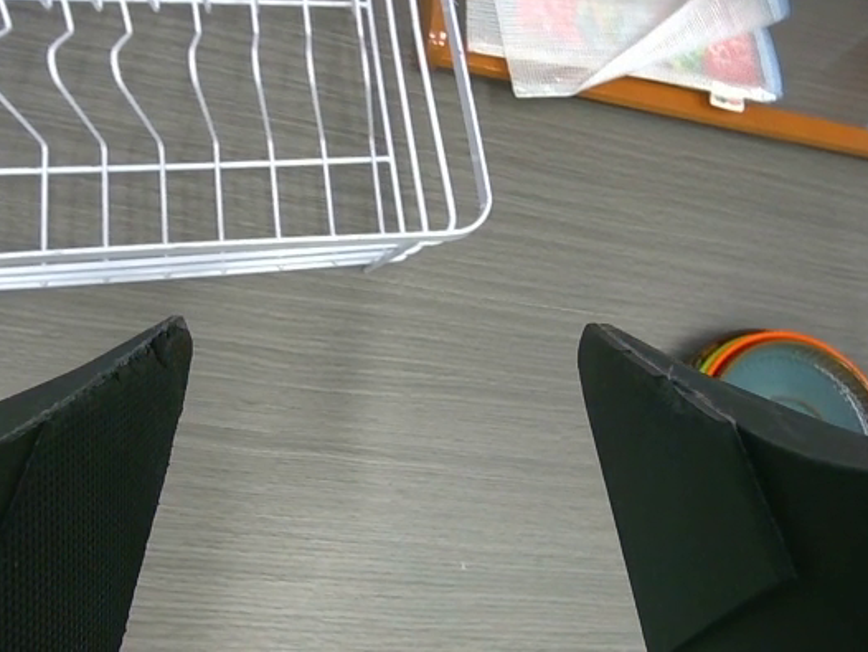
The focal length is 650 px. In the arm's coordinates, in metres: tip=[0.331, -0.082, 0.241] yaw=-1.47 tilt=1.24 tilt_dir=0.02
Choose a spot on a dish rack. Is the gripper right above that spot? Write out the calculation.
Dish rack: at (152, 70)
Where the gripper would land: (296, 432)
Offset right in the image ≈ -0.101 m
Offset up in the image ≈ 0.210 m
Image right, in the arm's axes = (cos(yaw), sin(yaw)) = (cos(-1.47), sin(-1.47)) = (0.101, -0.995)
Image up, in the arm's axes = (-sin(yaw), cos(yaw)) = (0.995, 0.101)
Move = offset right × image right + offset up × image up = -0.101 × (0.101, -0.995) + 0.210 × (0.995, 0.101) = (0.199, 0.122) m
Target = tip + move = (0.331, -0.082) + (0.199, 0.122) = (0.530, 0.040) m
Length of the move = √(0.199² + 0.122²) = 0.233 m
Lined up (within 0.02 m)? 0.233 ≥ 0.02, so no
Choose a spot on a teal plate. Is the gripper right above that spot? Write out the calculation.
Teal plate: at (802, 378)
Where the gripper would land: (296, 432)
Offset right in the image ≈ 0.319 m
Offset up in the image ≈ 0.038 m
Image right, in the arm's axes = (cos(yaw), sin(yaw)) = (cos(-1.47), sin(-1.47)) = (0.101, -0.995)
Image up, in the arm's axes = (-sin(yaw), cos(yaw)) = (0.995, 0.101)
Move = offset right × image right + offset up × image up = 0.319 × (0.101, -0.995) + 0.038 × (0.995, 0.101) = (0.070, -0.314) m
Target = tip + move = (0.331, -0.082) + (0.070, -0.314) = (0.401, -0.396) m
Length of the move = √(0.070² + (-0.314)²) = 0.322 m
Lined up (within 0.02 m)? 0.322 ≥ 0.02, so no
